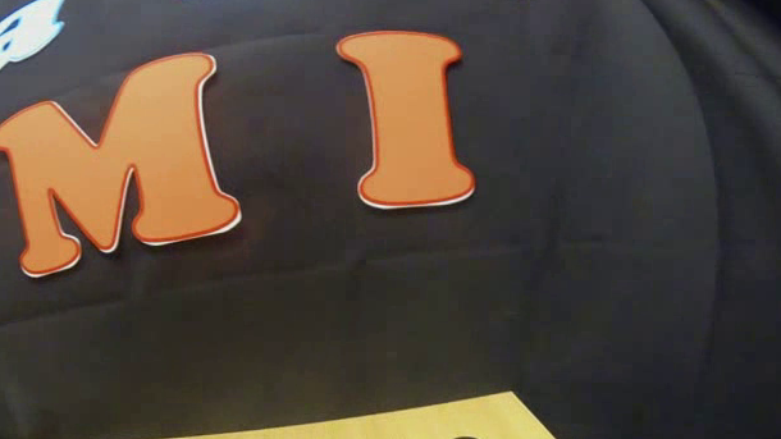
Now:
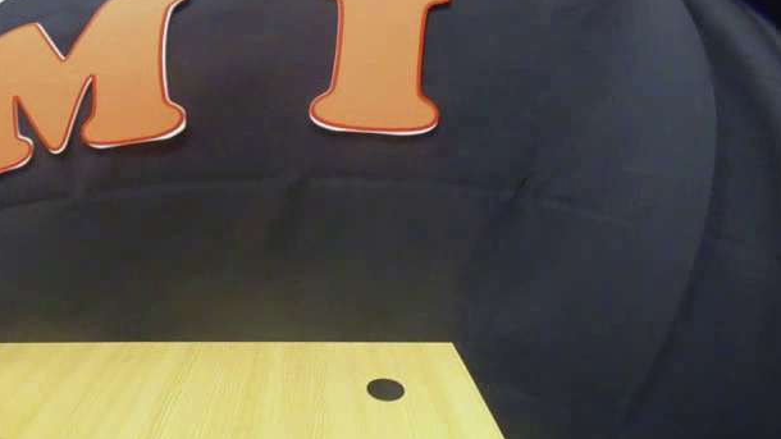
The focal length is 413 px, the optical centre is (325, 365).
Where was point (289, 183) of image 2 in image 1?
[348, 264]
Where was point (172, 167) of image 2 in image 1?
[231, 259]
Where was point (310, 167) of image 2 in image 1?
[366, 246]
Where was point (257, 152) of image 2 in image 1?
[314, 237]
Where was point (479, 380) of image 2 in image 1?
[546, 422]
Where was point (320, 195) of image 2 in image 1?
[379, 272]
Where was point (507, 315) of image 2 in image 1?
[560, 356]
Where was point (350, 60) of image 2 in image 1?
[386, 134]
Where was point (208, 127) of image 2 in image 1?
[260, 214]
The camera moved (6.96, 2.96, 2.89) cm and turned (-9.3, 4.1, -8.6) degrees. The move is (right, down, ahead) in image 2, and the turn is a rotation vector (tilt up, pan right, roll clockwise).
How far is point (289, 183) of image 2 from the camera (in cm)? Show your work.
Same point in image 1: (348, 264)
Lens distortion: too large to triangulate
Depth ≈ 49.1 cm
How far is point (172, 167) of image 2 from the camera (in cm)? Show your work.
Same point in image 1: (231, 259)
Lens distortion: too large to triangulate
Depth ≈ 46.0 cm
